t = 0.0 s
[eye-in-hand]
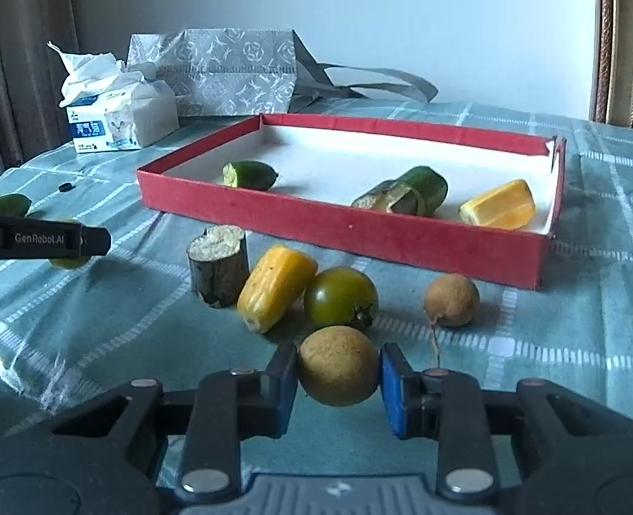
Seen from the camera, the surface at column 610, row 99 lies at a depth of 547 mm.
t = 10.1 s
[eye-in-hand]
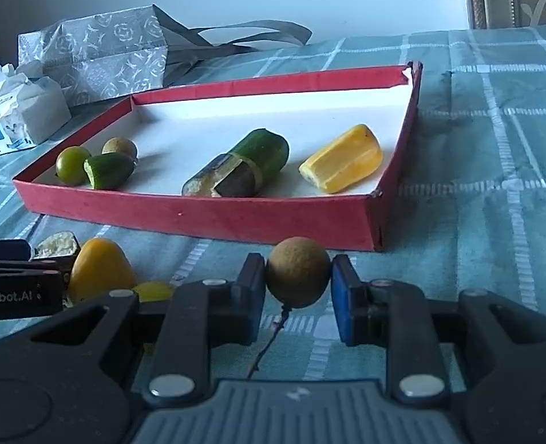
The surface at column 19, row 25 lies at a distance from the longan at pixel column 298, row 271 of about 1194 mm.
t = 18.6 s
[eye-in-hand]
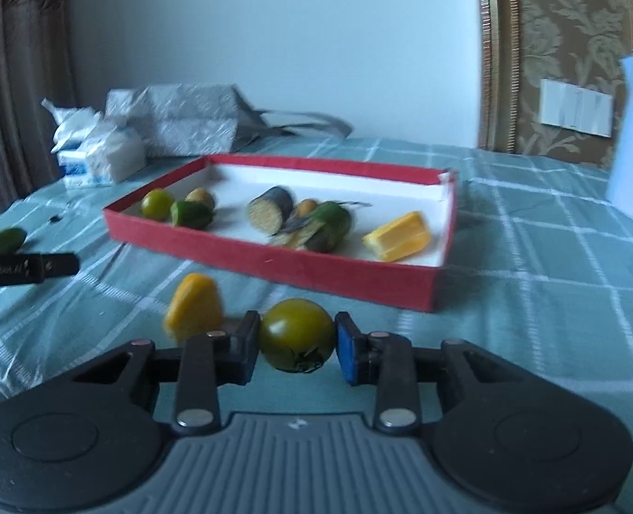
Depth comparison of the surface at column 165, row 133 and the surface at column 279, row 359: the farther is the surface at column 165, row 133.
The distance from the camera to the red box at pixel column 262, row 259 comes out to 240 mm.
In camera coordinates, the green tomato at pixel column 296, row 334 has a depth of 122 mm.
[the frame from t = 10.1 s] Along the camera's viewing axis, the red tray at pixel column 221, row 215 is 233 mm out.
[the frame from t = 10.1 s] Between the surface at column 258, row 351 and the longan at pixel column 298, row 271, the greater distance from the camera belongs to the surface at column 258, row 351.
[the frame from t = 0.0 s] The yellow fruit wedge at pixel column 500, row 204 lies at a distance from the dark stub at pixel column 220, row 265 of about 180 mm.
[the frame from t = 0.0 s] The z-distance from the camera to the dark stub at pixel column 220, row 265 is 236 mm.
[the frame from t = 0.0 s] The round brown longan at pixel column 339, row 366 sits 124 mm from the camera.
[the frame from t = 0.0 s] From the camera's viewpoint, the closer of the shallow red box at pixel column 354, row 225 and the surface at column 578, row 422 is the surface at column 578, row 422.
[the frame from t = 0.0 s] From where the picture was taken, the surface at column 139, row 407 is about 77 mm away.
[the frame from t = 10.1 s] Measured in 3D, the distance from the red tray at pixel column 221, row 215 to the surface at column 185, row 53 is 432 mm.
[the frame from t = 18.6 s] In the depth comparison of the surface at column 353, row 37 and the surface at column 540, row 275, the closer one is the surface at column 540, row 275.
